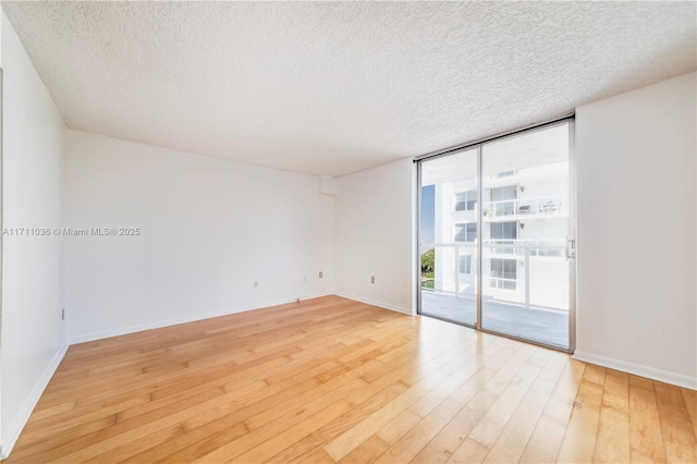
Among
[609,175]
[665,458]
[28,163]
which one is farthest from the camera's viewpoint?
[609,175]

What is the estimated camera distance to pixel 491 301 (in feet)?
14.3

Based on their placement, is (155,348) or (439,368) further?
(155,348)

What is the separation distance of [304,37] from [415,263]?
315cm

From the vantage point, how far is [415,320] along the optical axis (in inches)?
140

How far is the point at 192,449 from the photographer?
1396mm

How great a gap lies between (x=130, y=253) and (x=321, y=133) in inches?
107

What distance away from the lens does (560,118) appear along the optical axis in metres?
2.59

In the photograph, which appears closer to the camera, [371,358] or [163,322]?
[371,358]

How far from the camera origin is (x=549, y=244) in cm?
332

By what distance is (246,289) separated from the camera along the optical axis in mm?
4078

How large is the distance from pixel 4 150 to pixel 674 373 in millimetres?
4669

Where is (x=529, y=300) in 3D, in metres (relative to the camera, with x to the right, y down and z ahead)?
(2.79, 1.05, 3.99)

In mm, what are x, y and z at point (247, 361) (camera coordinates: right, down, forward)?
(-935, 1198, 2406)

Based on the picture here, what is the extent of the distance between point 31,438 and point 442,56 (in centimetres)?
337

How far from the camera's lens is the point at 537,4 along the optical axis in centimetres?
135

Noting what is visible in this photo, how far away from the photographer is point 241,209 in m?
4.05

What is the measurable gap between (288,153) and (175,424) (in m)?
3.11

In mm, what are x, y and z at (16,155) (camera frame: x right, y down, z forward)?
(-2018, -467, 1577)

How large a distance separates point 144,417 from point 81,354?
160 centimetres

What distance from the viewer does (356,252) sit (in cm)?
477

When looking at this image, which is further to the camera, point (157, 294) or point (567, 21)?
point (157, 294)

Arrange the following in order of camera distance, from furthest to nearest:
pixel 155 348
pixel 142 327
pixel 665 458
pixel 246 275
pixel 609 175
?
1. pixel 246 275
2. pixel 142 327
3. pixel 155 348
4. pixel 609 175
5. pixel 665 458
